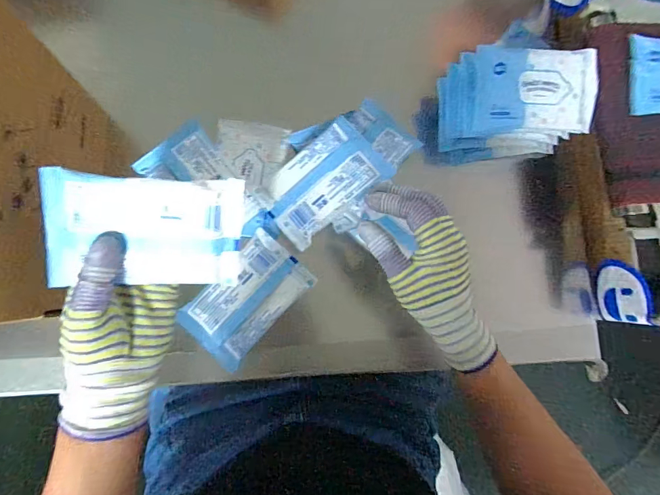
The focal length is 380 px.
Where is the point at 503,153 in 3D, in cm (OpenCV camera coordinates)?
(21.6, -12.0, 50.1)

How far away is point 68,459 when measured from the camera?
0.265 meters

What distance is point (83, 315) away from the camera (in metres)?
0.246

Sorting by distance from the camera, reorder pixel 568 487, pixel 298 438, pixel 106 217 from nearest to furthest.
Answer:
pixel 106 217, pixel 568 487, pixel 298 438

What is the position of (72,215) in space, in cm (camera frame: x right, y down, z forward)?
(-17.9, -2.2, 25.1)

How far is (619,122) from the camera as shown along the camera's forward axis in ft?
1.875

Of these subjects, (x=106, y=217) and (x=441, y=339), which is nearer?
(x=106, y=217)

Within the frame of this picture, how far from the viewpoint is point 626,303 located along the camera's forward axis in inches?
18.72

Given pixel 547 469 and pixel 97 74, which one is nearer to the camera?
pixel 547 469

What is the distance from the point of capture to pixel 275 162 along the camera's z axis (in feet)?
1.400

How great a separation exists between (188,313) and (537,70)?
444 mm

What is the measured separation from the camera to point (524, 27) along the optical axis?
0.556 m

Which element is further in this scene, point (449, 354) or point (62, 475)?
point (449, 354)

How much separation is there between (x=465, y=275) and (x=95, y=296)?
286 millimetres

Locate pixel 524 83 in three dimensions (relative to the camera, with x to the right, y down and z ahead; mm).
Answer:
(199, -171, 409)

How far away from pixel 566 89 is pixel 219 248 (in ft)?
1.302

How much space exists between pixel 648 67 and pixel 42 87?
1.991ft

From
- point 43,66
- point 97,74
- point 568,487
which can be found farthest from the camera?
point 97,74

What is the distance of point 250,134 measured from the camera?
1.412ft

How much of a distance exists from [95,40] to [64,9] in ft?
0.301

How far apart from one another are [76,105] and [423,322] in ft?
1.253

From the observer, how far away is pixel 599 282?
0.505 metres

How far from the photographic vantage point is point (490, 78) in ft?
1.331
